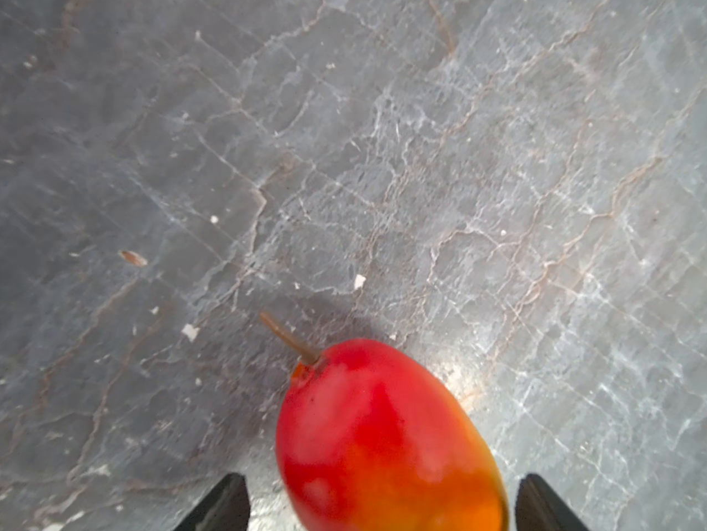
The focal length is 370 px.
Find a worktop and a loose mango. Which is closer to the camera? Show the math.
Worktop: pixel (531, 194), depth ≈ 13.4 cm
Loose mango: pixel (394, 470), depth ≈ 8.0 cm
Comparison: 8.0 < 13.4
Answer: loose mango
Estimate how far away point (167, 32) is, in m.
0.106
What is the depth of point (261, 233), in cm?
11.5
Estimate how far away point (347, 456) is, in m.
0.081
